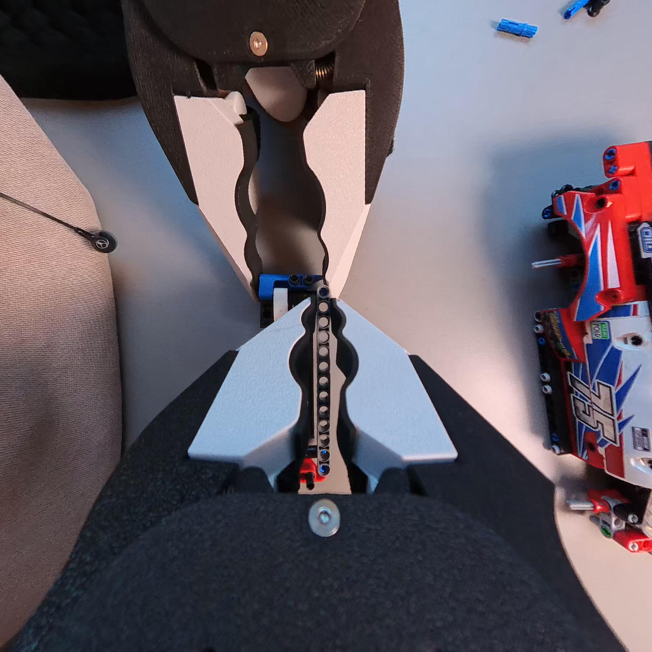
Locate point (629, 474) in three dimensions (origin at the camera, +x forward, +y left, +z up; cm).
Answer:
(14.7, -16.3, -8.0)

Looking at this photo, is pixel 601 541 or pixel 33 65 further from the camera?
pixel 601 541

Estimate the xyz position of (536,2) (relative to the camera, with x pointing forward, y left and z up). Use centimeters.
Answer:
(18.3, -14.1, 21.7)

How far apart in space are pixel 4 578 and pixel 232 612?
0.529 feet

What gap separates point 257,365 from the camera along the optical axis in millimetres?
90

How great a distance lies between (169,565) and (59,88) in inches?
10.47

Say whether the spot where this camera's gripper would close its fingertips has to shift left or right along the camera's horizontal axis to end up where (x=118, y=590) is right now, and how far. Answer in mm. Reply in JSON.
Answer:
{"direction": "left", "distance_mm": 31}

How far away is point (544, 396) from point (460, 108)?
20.1 cm

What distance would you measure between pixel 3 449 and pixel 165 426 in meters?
0.11

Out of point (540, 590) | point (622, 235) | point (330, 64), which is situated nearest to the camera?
point (540, 590)

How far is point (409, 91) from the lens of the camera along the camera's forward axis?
18.2cm

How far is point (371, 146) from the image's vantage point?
110 millimetres

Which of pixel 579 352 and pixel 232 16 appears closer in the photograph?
pixel 232 16

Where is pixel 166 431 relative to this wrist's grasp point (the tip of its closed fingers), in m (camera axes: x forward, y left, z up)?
(-0.084, 0.040, -0.041)

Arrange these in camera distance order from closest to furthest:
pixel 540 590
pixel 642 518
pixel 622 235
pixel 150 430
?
pixel 540 590, pixel 150 430, pixel 622 235, pixel 642 518

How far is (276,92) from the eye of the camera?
119mm

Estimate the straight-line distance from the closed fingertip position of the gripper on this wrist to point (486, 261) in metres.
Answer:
0.12

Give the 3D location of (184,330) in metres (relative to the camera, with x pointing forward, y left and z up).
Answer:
(0.181, 0.094, -0.003)

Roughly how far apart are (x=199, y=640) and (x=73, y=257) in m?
0.19

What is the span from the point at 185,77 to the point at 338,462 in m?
0.21

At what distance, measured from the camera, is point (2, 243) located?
129 millimetres

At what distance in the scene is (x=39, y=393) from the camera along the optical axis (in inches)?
5.26

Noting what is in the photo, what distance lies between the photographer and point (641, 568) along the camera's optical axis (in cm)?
18.5

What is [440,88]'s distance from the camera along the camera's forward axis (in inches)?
7.19

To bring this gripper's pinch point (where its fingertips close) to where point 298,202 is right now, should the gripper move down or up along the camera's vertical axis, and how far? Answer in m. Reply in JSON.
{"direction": "up", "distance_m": 0.068}

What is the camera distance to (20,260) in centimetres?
13.4

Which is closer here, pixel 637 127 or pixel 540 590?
pixel 540 590
